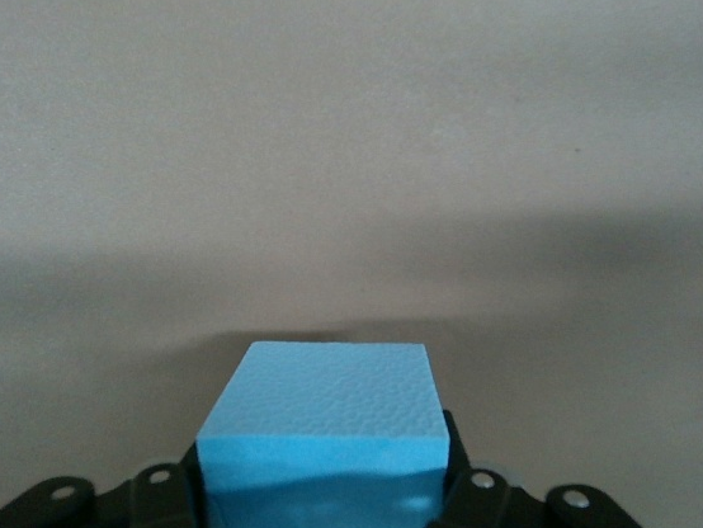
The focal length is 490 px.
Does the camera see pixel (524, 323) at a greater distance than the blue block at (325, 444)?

yes

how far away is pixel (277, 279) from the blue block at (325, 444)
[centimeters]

10.0

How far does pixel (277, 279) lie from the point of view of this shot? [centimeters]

20.9

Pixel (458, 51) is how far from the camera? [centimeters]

20.5

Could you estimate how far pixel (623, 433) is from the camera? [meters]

0.244

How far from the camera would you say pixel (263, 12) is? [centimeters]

19.3

